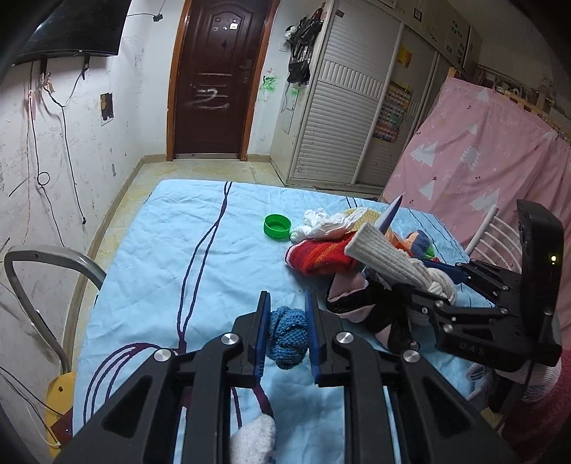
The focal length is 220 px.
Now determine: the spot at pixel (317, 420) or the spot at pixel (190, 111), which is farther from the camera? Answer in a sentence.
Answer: The spot at pixel (190, 111) lies farther out.
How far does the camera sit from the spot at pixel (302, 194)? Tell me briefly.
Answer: Approximately 1.2 ft.
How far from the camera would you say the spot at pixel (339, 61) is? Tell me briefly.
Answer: Around 4.3 ft.
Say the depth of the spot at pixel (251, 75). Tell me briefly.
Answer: 5.6 ft or so.
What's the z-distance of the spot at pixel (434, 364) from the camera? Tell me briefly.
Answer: 0.5 ft from the camera.
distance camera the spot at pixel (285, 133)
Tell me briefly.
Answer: Approximately 6.3 ft.
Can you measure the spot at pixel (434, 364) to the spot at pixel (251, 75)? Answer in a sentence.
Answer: It's about 8.0 ft.
